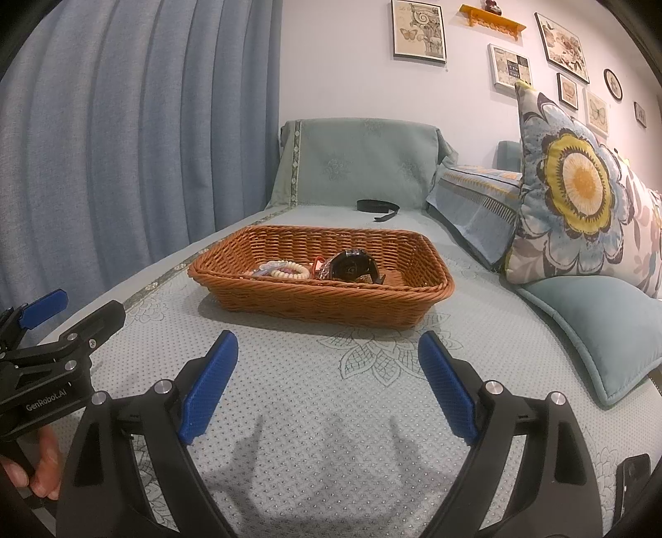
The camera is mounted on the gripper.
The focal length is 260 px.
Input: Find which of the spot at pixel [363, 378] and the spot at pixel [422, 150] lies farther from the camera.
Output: The spot at pixel [422, 150]
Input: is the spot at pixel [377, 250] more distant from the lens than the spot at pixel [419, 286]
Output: Yes
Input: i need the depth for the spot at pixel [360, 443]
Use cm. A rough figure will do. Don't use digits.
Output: Fourteen centimetres
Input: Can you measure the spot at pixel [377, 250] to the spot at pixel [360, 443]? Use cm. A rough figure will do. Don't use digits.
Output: Twenty-nine centimetres
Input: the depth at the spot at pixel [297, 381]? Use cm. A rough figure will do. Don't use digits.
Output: Twenty centimetres
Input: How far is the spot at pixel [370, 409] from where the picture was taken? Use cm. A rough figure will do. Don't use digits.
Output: Seventeen centimetres
